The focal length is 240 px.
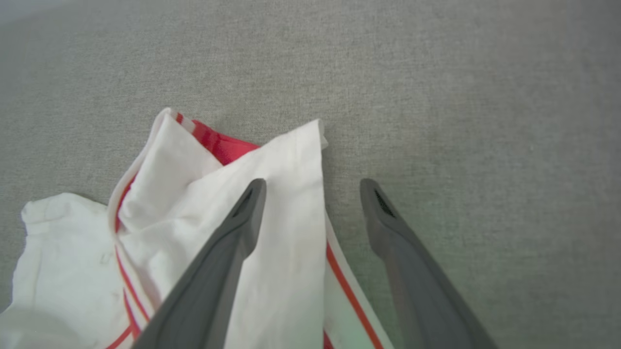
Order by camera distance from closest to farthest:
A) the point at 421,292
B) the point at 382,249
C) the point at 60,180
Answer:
the point at 421,292, the point at 382,249, the point at 60,180

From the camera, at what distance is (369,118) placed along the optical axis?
138 mm

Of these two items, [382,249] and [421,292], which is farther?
[382,249]

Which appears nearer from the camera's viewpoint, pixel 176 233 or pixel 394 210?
pixel 394 210

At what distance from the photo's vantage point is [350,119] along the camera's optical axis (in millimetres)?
139

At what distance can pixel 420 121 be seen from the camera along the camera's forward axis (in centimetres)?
13.3

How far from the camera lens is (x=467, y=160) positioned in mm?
124

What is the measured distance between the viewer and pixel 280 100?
150mm

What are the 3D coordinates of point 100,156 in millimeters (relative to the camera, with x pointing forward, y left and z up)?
(161, 146, 10)

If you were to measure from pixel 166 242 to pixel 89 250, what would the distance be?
7.6cm

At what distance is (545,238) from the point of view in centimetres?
11.0

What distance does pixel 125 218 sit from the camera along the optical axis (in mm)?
105

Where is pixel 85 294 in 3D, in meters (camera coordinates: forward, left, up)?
(0.131, 0.130, -0.072)

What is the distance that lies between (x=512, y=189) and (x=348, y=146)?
0.282 feet

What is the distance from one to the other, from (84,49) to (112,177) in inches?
5.61

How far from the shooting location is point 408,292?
0.210 ft

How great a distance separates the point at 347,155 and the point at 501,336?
11.2 cm

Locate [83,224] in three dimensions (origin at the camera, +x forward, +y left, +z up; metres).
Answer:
(0.143, 0.142, -0.034)

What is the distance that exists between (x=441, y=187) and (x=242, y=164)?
10.3cm

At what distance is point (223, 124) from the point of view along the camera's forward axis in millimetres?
151

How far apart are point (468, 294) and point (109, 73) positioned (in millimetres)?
283

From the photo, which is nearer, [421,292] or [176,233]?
[421,292]

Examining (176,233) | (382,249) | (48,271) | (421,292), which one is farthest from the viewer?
(48,271)
